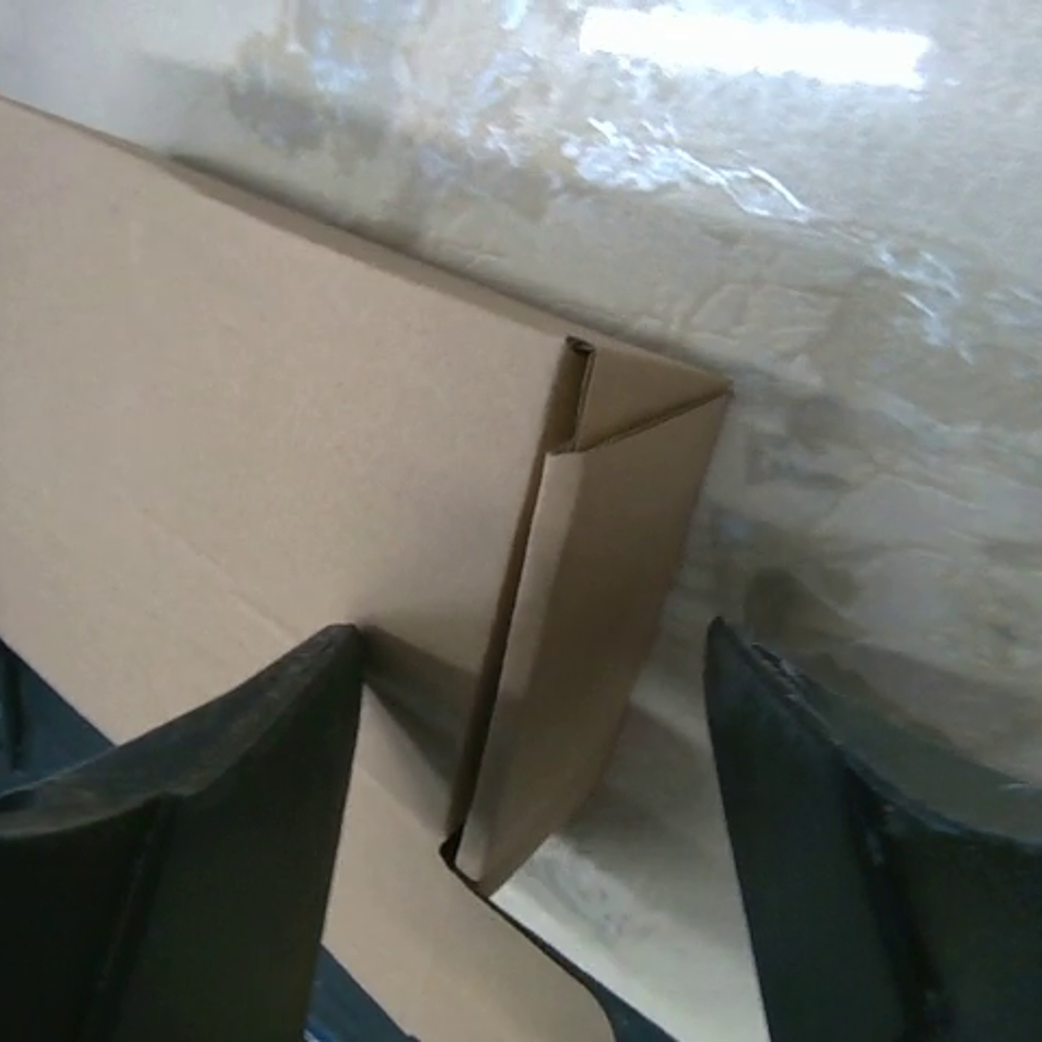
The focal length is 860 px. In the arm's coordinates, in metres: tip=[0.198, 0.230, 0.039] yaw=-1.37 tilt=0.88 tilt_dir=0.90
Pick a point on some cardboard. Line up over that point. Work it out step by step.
Cardboard: pixel (257, 428)
Going straight down, the gripper lands at: (534, 636)
Error right in the picture ~ -0.041 m
Error up in the picture ~ 0.036 m
Picture right, in the arm's axes = (cos(yaw), sin(yaw)) = (cos(-1.37), sin(-1.37)) = (0.199, -0.980)
Picture up, in the arm's axes = (-sin(yaw), cos(yaw)) = (0.980, 0.199)
Move = error right * picture right + error up * picture up = -0.041 * (0.199, -0.980) + 0.036 * (0.980, 0.199) = (0.027, 0.047) m
Target = tip + move = (0.198, 0.230) + (0.027, 0.047) = (0.225, 0.277) m
Distance to move = sqrt(0.027**2 + 0.047**2) = 0.054 m
Lined up already (within 0.02 m)? 0.054 >= 0.02, so no
